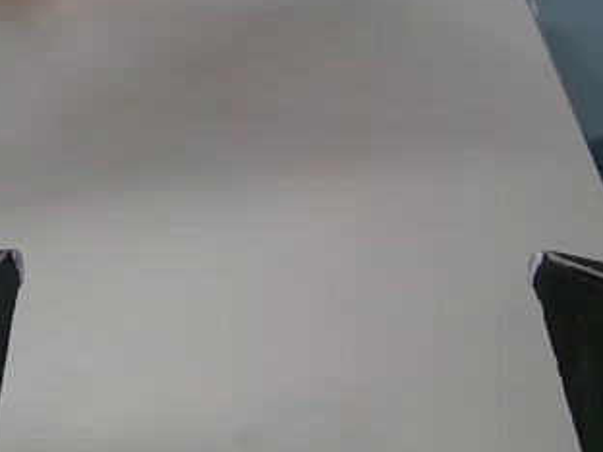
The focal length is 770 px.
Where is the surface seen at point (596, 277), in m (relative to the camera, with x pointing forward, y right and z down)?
(0.092, 0.034, 0.006)

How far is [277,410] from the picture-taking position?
0.201 m

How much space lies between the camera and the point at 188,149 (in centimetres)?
25.7

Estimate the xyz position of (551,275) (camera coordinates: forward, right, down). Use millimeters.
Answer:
(101, 31, 6)

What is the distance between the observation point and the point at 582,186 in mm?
244

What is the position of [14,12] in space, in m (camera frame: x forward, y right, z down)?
(0.304, -0.118, -0.088)

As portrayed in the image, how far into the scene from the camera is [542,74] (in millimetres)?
271

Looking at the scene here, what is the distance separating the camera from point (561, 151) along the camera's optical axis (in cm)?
25.2

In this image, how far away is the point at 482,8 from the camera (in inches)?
11.39

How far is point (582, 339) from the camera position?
9.5 centimetres

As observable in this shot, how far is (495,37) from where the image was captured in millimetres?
281

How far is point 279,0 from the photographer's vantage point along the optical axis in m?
0.296
